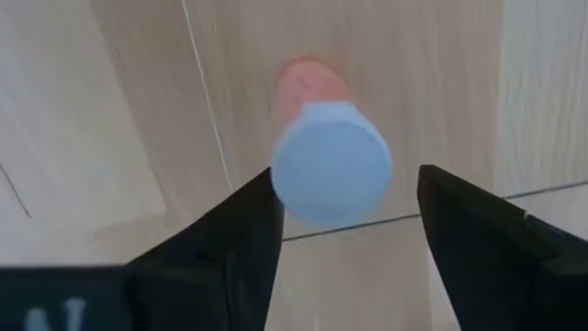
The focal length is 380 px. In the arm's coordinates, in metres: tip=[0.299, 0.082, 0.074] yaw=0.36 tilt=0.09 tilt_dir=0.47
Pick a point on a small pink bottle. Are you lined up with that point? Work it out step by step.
Small pink bottle: at (322, 148)
Where the gripper would land: (337, 130)
Gap right in the picture ≈ -0.012 m
Gap up in the picture ≈ 0.019 m, after correcting for the viewing angle (in raw pixels, the point is below the landing spot)
Picture right, in the arm's axes = (cos(yaw), sin(yaw)) = (cos(0.36), sin(0.36)) = (0.936, 0.352)
Picture up, in the arm's axes = (-sin(yaw), cos(yaw)) = (-0.352, 0.936)
Move = gap right * picture right + gap up * picture up = -0.012 * (0.936, 0.352) + 0.019 * (-0.352, 0.936) = (-0.018, 0.014) m
Target = tip + move = (0.299, 0.082) + (-0.018, 0.014) = (0.281, 0.096) m
Length of the move = sqrt((-0.018)^2 + 0.014^2) = 0.023 m
Lined up (within 0.02 m)? 0.023 >= 0.02, so no
